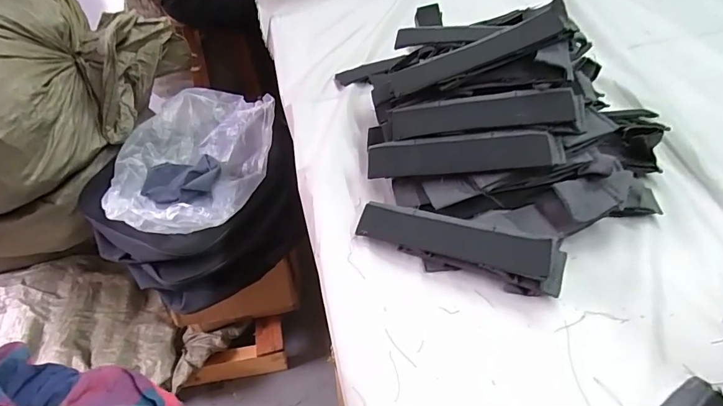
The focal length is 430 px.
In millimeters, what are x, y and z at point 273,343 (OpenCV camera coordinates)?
(-226, 360, 1069)

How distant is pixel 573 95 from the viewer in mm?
476

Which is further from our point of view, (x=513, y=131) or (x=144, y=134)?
(x=144, y=134)

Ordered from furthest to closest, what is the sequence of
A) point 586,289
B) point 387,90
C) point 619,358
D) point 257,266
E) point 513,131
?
point 257,266 → point 387,90 → point 513,131 → point 586,289 → point 619,358

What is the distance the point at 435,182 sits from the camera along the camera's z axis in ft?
1.57

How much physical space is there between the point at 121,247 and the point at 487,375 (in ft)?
2.54

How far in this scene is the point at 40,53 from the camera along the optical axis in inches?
37.10

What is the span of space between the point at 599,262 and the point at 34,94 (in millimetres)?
1044

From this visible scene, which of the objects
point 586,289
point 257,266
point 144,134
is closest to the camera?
point 586,289

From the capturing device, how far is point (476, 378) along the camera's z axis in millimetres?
354

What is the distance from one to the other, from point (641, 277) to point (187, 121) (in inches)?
37.97

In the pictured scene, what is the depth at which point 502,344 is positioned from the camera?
1.232 feet

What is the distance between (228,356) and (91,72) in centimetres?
80.1

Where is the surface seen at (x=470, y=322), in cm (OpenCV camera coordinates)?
(9.7, 10.8, 39.2)

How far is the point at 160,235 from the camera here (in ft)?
2.69

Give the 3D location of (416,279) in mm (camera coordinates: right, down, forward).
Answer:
(53, 76, 426)

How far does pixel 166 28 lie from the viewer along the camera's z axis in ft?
3.61

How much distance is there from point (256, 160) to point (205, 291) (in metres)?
0.31

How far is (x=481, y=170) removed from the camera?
461 millimetres

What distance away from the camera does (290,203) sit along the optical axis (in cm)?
91.7

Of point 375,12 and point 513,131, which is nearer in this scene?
point 513,131

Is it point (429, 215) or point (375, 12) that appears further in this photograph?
point (375, 12)

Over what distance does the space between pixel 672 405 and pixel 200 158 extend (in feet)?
2.99
